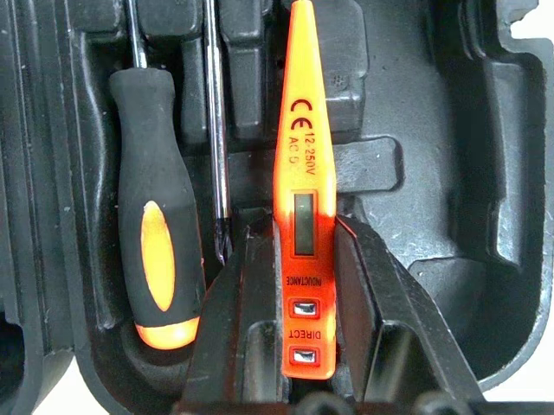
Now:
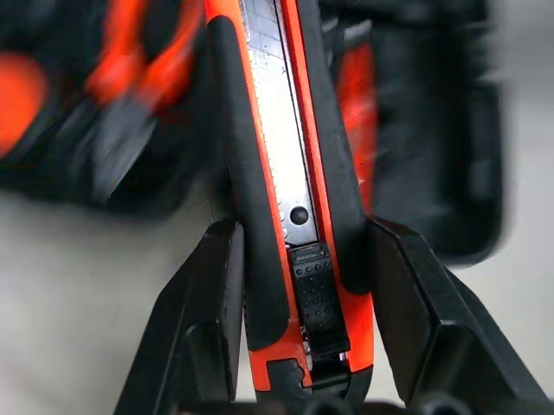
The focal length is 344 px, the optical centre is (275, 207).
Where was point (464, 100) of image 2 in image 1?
[475, 89]
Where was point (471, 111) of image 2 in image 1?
[488, 108]
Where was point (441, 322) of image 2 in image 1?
on the gripper
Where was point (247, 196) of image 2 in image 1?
moved
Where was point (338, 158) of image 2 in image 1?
moved
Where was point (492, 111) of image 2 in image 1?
[525, 104]
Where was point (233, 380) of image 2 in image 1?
on the gripper
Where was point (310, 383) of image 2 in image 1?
out of view
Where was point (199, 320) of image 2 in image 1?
on the gripper
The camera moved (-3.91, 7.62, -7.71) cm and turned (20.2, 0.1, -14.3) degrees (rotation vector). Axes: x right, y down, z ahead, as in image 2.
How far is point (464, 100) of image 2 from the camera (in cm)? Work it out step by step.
In image 1: (475, 89)
Lens distortion: small
Corrected for the turn = (475, 89) rotated by (-20.2, -0.1, 14.3) degrees = (475, 264)
Shift in y = 264 − 100 = 164 px
Pixels from centre = 264 − 207 = 57 px
Depth = (focal length × move down − pixels from centre × move ahead) ÷ shift = (344 × 7.62 − 57 × (-7.71)) ÷ 164 = (2621.28 − (-439.47)) ÷ 164 = 3060.75 ÷ 164 = 18.7 cm
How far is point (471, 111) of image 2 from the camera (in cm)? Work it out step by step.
In image 1: (488, 108)
Lens distortion: small
Corrected for the turn = (488, 108) rotated by (-20.2, -0.1, 14.3) degrees = (487, 285)
Shift in y = 285 − 111 = 174 px
Pixels from centre = 285 − 207 = 78 px
Depth = (focal length × move down − pixels from centre × move ahead) ÷ shift = (344 × 7.62 − 78 × (-7.71)) ÷ 174 = (2621.28 − (-601.38)) ÷ 174 = 3222.66 ÷ 174 = 18.5 cm
